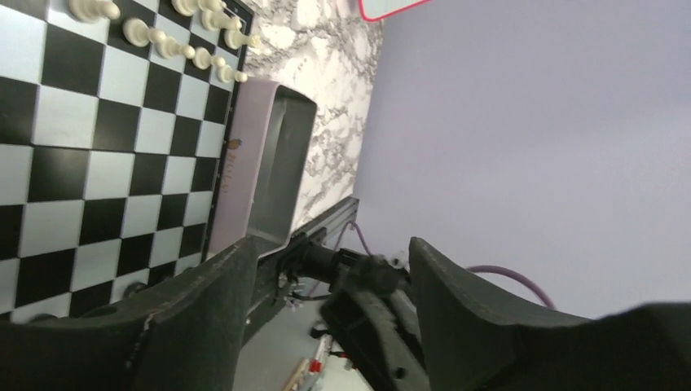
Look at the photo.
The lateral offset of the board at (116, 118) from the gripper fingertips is 14.2 centimetres to the left.
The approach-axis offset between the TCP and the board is 10.5 centimetres.
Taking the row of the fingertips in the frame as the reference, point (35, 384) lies below it.
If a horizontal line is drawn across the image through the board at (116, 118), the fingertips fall below it.
